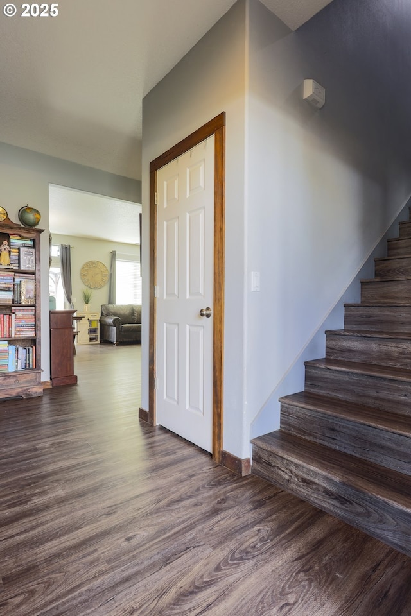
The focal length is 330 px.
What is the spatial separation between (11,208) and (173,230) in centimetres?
239

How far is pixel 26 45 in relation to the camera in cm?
229

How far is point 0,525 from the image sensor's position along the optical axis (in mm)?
1489

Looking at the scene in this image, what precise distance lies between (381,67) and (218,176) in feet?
7.66

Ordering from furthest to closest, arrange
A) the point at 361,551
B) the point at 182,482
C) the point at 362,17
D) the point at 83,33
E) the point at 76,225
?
the point at 76,225
the point at 362,17
the point at 83,33
the point at 182,482
the point at 361,551

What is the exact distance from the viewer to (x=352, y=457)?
1.70m

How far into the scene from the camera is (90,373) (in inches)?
193

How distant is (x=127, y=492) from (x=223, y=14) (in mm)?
2873

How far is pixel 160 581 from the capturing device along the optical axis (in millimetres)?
1188

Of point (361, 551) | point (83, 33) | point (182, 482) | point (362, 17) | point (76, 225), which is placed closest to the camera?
point (361, 551)

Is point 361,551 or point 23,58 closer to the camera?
point 361,551

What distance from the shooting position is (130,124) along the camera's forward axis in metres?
3.30

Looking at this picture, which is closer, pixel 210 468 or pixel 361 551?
pixel 361 551

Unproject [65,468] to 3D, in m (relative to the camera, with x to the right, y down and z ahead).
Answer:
(-0.86, 0.98, 2.01)

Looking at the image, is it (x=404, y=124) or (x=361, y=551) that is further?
(x=404, y=124)

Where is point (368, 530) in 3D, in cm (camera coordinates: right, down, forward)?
(71, 97, 142)

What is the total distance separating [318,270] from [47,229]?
3291 millimetres

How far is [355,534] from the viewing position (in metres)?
1.43

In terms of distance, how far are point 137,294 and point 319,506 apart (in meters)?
8.88

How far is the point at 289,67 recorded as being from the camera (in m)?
2.14

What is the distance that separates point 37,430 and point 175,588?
1916mm

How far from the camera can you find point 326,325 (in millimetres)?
2432

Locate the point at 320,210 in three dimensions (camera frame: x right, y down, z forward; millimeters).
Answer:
(832, -707, 2359)
